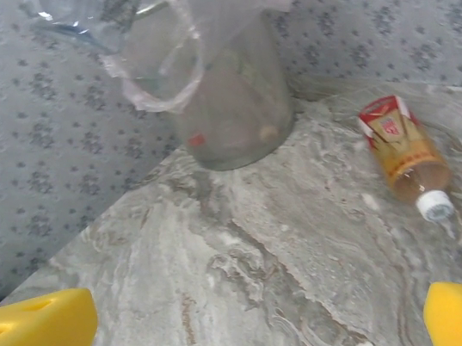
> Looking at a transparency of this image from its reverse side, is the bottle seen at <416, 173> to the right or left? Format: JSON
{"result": "left"}
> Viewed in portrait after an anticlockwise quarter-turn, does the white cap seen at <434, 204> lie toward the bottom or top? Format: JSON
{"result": "top"}
